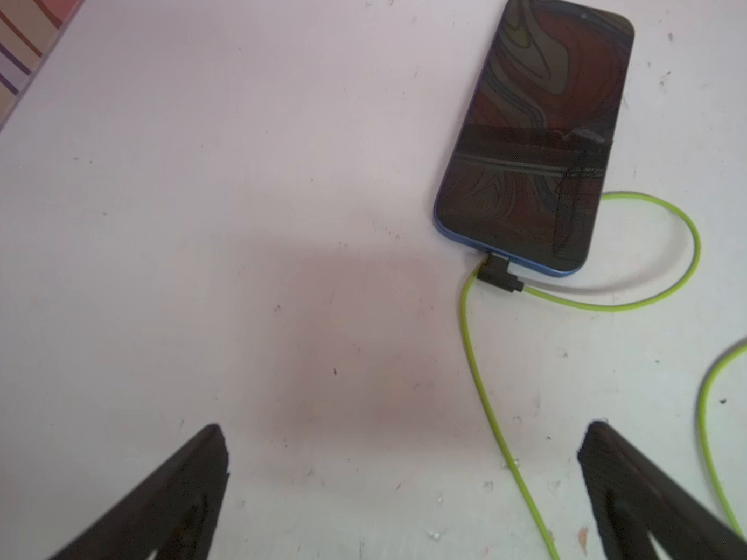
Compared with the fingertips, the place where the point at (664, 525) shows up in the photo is lower.
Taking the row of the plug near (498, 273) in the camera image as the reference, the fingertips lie below it.
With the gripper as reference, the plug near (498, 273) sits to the right.
